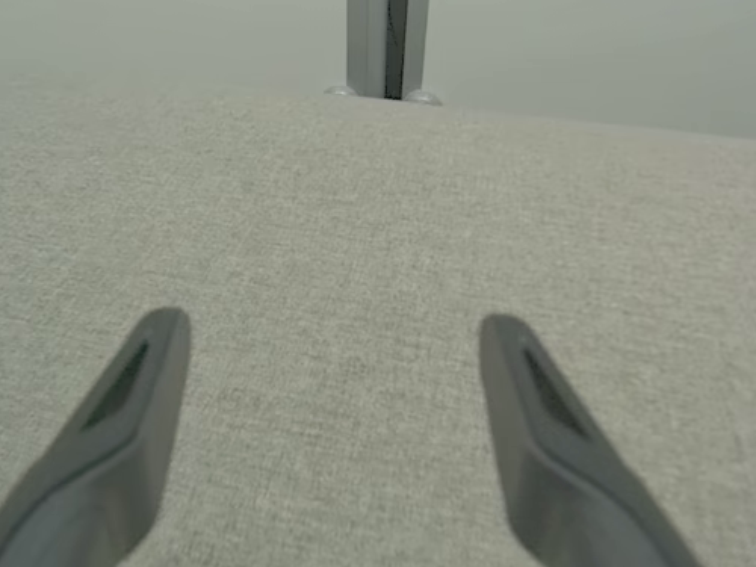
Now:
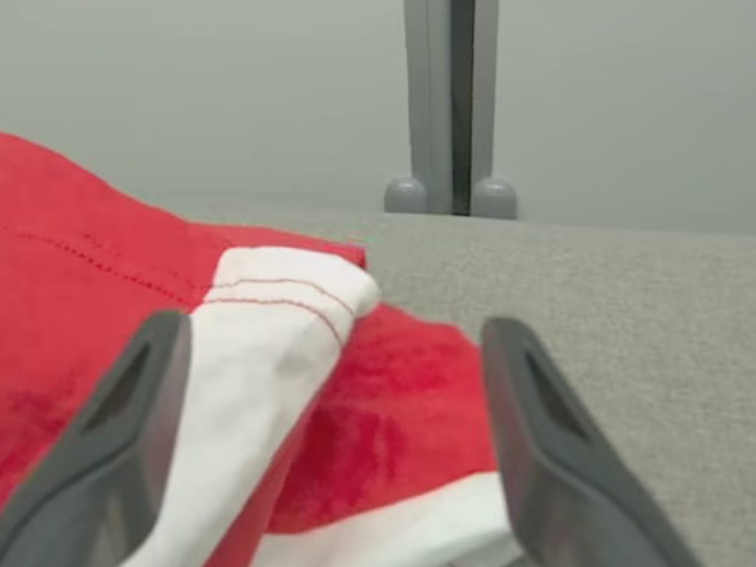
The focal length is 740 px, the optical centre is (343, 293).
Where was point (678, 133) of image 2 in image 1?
[591, 62]
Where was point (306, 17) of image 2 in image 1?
out of view
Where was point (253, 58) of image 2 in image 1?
out of view
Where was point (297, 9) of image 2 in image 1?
out of view
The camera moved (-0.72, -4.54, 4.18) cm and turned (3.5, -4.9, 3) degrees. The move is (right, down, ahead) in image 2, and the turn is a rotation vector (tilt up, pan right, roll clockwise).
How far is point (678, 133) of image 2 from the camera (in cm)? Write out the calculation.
Match in image 1: (591, 62)
Lens distortion: small
Without the rotation = (591, 62) rotated by (-3.5, 4.9, -3) degrees = (647, 90)
Disparity in y = 90 - 133 = -43 px
Pixels from centre = 90 - 293 = -203 px
Depth = (focal length * move down - pixels from centre * move ahead) / disparity = (740 * (-4.54) - (-203) * 4.18) / (-43) = (-3359.6 - (-848.54)) / (-43) = -2511.06 / (-43) = 58.4 cm
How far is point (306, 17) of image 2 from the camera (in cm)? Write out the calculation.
Match in image 1: out of view, so can't triangulate
Depth ≈ 60.6 cm
